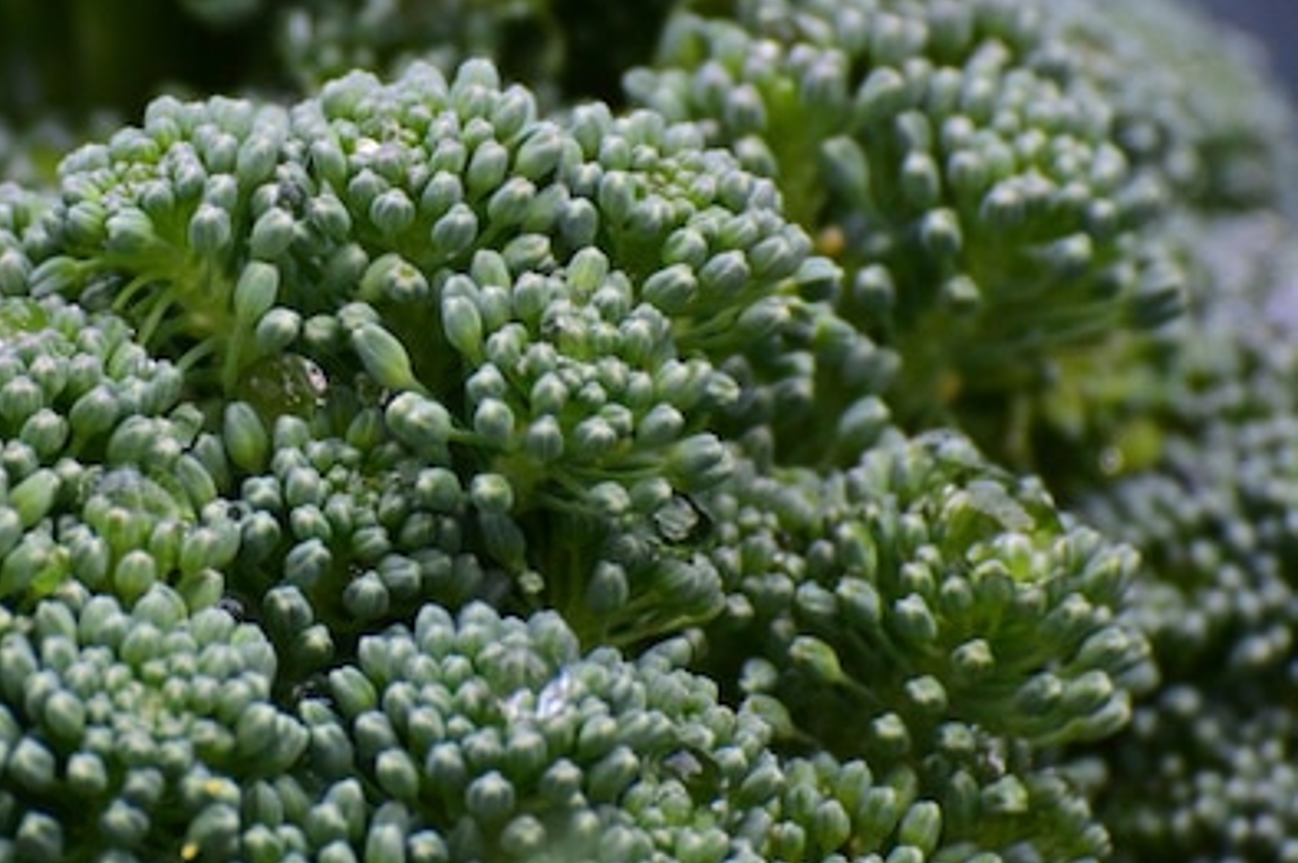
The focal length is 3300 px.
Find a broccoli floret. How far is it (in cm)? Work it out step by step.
Location: (472, 331)
Edge pixels: (64, 205), (854, 429)
Size in the image = √((854 − 64)² + (429 − 205)²) = 821 px
Real size ≈ 4.1 cm
Distance = focal length × real size ÷ size in the image = 3300 × 4.1 ÷ 821 = 16.5 cm
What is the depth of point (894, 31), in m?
0.19
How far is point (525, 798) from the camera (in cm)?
15.6
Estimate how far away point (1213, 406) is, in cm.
20.9
